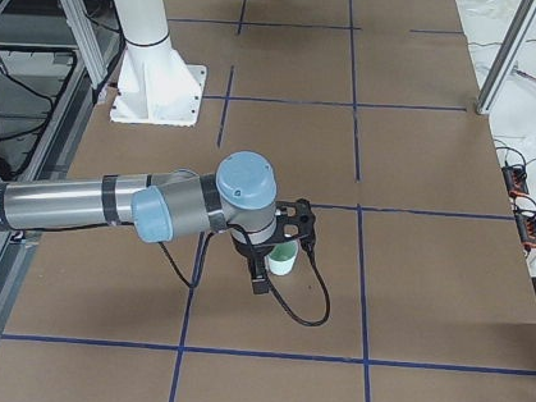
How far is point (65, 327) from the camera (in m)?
1.05
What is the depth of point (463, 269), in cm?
113.4
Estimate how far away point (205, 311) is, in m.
1.07
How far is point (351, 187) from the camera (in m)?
1.28
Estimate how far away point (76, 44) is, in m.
1.32
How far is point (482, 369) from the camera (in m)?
1.00
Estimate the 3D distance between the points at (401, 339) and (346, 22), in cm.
119.0
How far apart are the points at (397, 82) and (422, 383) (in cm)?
95.4
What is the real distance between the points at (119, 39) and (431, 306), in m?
1.09
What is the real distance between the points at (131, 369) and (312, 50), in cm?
118.1
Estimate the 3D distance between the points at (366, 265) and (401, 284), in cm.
9.1
